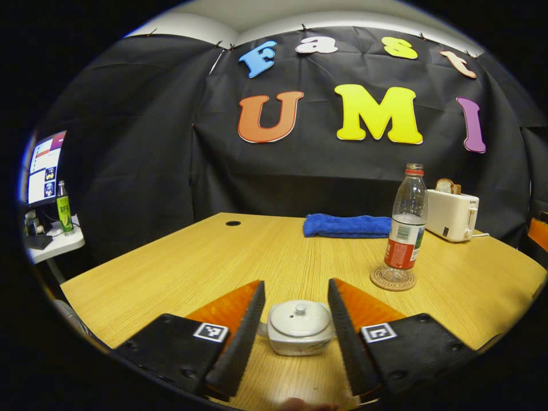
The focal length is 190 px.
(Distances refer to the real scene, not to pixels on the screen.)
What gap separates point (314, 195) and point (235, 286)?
48.6 cm

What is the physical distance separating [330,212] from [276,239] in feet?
0.906

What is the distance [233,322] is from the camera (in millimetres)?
81

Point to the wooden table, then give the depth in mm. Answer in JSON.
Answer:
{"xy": [193, 268], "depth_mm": 298}

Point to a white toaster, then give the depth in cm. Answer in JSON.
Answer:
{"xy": [452, 214], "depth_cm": 32.2}

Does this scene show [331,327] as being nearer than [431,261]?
Yes

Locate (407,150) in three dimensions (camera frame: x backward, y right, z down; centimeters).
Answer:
(-49.6, 47.4, -23.4)

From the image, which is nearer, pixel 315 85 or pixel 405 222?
pixel 405 222

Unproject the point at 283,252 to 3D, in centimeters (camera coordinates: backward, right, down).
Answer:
(-38.4, 1.9, 11.7)

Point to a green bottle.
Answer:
(63,208)

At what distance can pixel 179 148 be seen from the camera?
0.781 meters

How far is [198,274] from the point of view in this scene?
27.9 centimetres

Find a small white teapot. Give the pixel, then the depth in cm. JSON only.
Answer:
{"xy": [300, 330], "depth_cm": 9.7}

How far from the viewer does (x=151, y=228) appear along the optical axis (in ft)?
2.249

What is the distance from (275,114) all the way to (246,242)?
0.616m

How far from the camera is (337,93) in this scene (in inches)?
22.79

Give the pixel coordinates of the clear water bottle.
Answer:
(406, 228)

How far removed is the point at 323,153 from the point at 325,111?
0.712 feet

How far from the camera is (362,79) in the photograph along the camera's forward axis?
1.711 feet

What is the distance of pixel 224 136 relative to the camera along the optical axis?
2.581 ft

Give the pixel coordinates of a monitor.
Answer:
(44, 168)

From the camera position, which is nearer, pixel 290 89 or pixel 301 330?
pixel 301 330

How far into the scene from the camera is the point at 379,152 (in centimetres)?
54.0
